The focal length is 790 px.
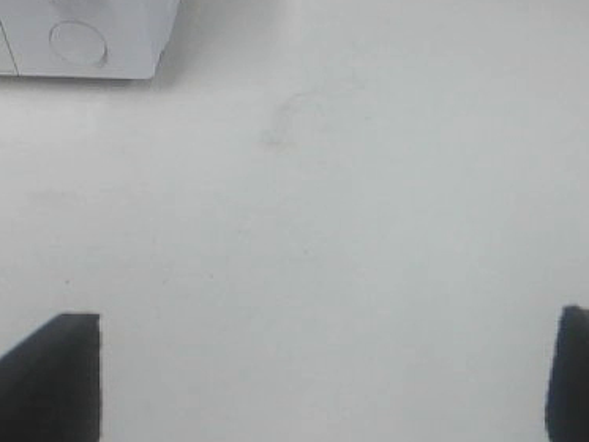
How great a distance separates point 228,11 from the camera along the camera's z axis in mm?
606

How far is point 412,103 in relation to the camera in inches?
21.13

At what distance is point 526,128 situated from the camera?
20.48 inches

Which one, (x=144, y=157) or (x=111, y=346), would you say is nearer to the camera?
(x=111, y=346)

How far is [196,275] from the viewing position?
44.5 centimetres

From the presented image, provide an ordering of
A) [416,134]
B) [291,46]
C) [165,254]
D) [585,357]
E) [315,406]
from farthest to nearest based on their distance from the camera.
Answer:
[291,46] > [416,134] > [165,254] > [315,406] > [585,357]

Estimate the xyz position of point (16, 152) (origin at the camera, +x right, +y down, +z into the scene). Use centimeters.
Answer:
(-17.6, -4.4, 50.9)

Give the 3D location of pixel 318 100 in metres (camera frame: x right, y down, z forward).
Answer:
(0.016, -0.083, 0.539)

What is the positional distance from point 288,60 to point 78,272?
0.220m

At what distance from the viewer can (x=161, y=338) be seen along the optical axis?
41.9 cm

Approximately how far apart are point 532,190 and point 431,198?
0.064 metres

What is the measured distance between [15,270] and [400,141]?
246 millimetres

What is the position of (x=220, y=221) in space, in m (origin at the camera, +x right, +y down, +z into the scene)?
(-0.044, 0.000, 0.470)

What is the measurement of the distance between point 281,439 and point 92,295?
13.3 cm

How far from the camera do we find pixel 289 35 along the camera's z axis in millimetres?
586

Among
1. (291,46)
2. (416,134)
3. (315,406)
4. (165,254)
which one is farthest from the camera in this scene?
(291,46)

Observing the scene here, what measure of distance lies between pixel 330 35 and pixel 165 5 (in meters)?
0.126

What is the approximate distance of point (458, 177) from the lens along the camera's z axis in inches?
19.31

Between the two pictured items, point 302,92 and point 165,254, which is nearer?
point 165,254

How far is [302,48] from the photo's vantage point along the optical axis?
57.6 cm

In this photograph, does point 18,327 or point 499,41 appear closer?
point 18,327

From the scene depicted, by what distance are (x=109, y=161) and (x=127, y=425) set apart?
0.180m

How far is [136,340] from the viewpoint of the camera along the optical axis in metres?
0.419
